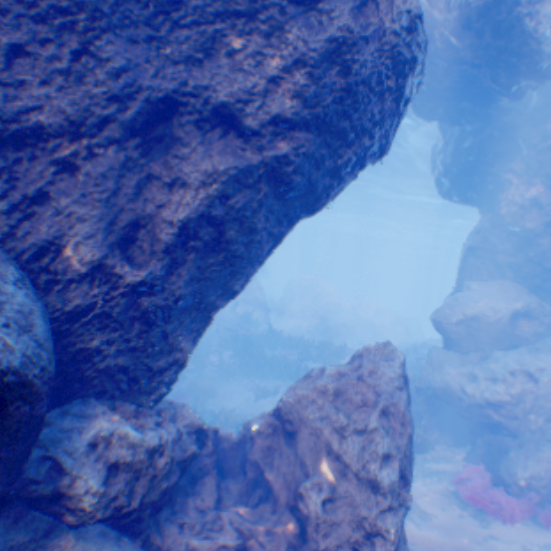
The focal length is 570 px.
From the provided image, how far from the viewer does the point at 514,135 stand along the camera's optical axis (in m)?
16.0

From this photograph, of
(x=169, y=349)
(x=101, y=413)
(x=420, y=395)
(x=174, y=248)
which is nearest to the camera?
(x=101, y=413)

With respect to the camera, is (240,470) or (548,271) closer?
(240,470)

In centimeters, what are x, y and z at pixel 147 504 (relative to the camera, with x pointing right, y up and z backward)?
(-115, -217, -559)

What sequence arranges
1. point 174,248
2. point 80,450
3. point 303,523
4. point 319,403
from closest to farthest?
point 80,450, point 174,248, point 303,523, point 319,403

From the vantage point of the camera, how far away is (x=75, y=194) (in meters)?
5.25

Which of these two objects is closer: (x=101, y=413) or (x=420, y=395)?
(x=101, y=413)

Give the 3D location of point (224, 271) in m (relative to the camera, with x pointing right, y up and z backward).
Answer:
(-0.53, 0.03, -6.64)

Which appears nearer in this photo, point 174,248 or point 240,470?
point 174,248

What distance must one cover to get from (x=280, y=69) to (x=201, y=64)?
0.78 meters

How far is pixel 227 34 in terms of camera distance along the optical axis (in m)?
5.79

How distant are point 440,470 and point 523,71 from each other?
1007 cm

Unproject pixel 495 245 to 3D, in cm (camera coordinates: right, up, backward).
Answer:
(726, 98, -1773)

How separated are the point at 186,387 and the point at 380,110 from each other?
14222mm

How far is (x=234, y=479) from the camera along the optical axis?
8097mm

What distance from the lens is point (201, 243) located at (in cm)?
606

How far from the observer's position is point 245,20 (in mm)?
5794

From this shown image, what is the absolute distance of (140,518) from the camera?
5.57m

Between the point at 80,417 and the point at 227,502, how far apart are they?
2.93m

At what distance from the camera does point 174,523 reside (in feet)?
21.0

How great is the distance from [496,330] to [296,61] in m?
12.7

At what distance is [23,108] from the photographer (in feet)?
16.0

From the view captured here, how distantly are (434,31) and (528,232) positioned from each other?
24.0 ft
